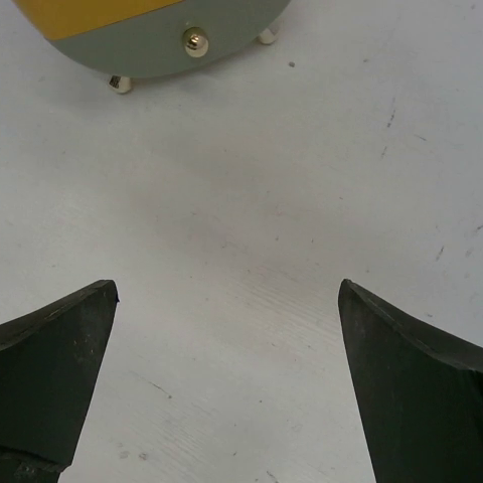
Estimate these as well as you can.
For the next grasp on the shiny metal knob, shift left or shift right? left
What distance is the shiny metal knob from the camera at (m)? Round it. ~0.33 m
